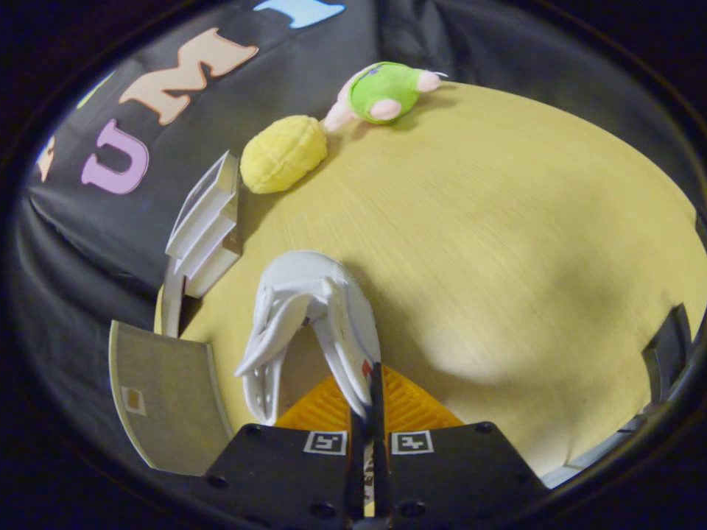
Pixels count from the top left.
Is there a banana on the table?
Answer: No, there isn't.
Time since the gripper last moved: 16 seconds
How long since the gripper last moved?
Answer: 16 seconds
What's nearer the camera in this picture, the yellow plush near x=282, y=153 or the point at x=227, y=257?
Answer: The yellow plush near x=282, y=153
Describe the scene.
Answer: A gripper reaches toward a white shoe on a light wooden table. A yellow plush, a green and pink plush toy and a white tiered object sit farther back. Dark fabric with colorful letters hangs behind the table.
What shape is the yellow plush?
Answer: Rounded, like an oval.
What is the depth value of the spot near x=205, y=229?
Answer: 13.8 inches
